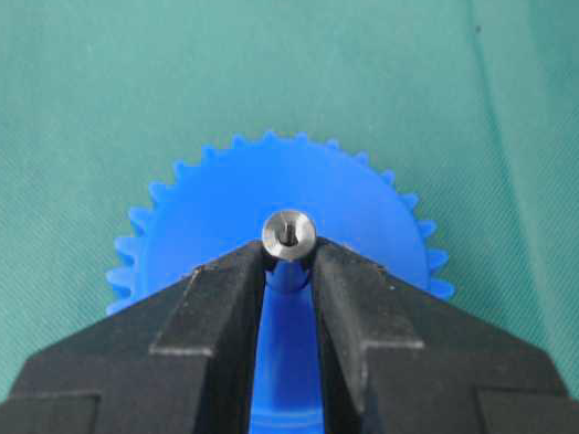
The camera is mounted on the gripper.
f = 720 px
What's the z-distance of the spot at (455, 107) from the camera? Roughly is fine. Reply in plain English. It's roughly 24 cm from the lens.
what is distance between the spot at (455, 107) and the spot at (466, 401)
Roughly is fine. Reply in plain English. Roughly 18 cm in a straight line.
Find the real distance, not the image one, between the spot at (514, 63) and the spot at (283, 331). Roughly is fine. Reply in plain English. About 14 cm apart.
Q: distance between the spot at (81, 242) and the spot at (140, 196)? Roughly is fine. Reply in plain English. ~2 cm
From the camera's point of view, is the spot at (514, 63) more than 30 cm away? no
is the spot at (466, 401) behind the spot at (140, 196) depth-wise no
Report the depth difference of the spot at (81, 242) with respect to the spot at (284, 147). Roughly is fine. Reply in plain English. My estimate is 3 cm.
Please tell me the depth of the spot at (283, 331) as seen from the camera. Roughly is fine. Reply in plain English. That's 17 cm.
